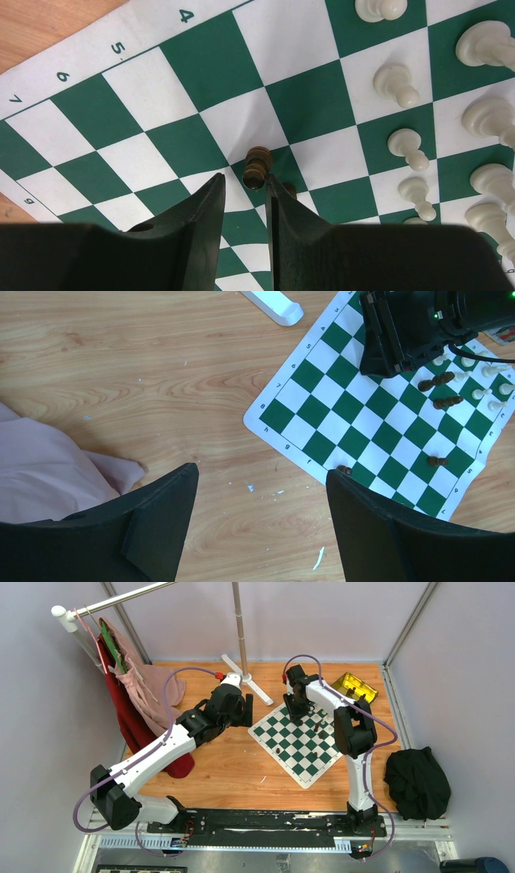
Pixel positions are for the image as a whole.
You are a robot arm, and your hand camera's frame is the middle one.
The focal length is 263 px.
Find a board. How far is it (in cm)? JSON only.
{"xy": [376, 412], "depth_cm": 38.5}
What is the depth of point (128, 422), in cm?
34.3
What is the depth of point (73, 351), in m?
0.340
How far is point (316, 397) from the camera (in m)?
0.376
